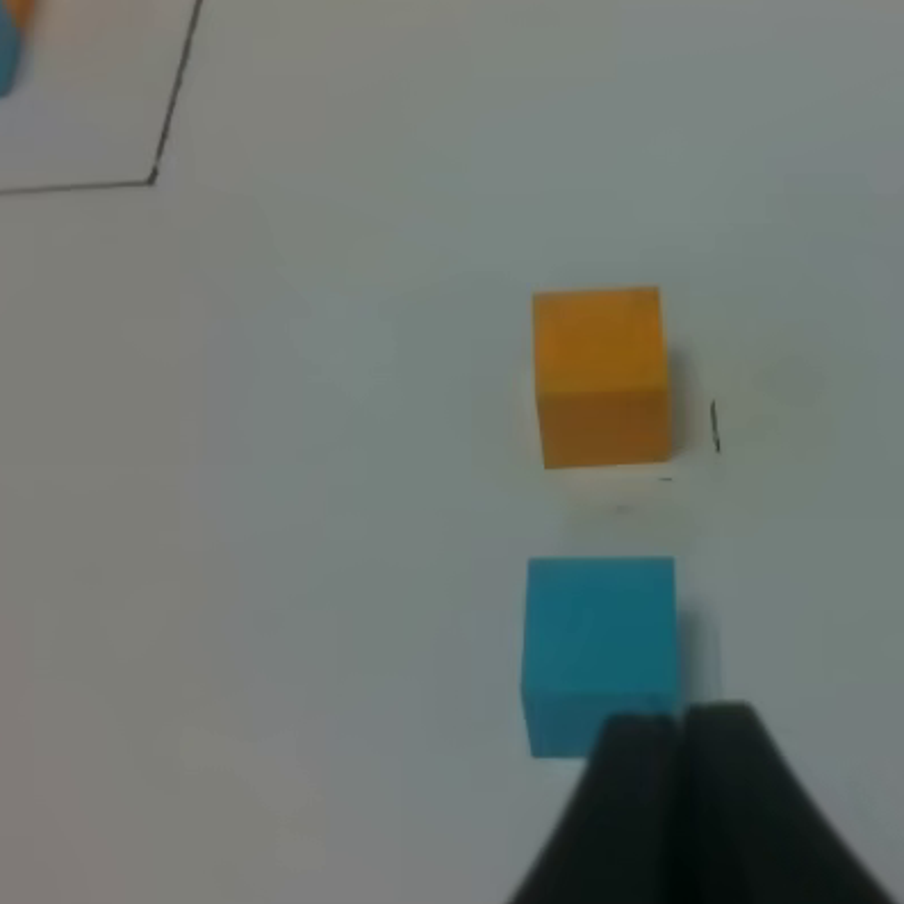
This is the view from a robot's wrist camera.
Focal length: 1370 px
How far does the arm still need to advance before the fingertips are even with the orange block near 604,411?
~28.4 centimeters.
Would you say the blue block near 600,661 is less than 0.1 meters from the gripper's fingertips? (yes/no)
No.
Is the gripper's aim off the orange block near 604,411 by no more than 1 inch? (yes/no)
No.
